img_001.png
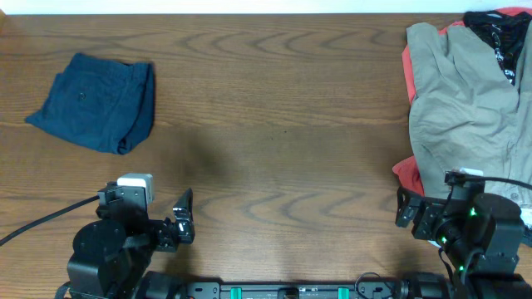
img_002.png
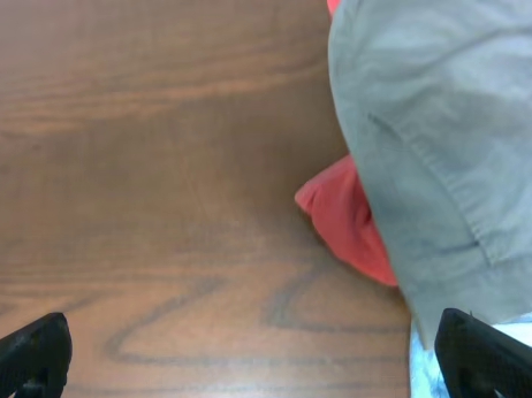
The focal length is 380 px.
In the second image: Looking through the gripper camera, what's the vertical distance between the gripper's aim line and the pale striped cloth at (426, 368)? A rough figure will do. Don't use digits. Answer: Fourteen centimetres down
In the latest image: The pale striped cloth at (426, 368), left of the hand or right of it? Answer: Right
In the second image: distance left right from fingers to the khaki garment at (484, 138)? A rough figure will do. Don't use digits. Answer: Seventeen centimetres to the right
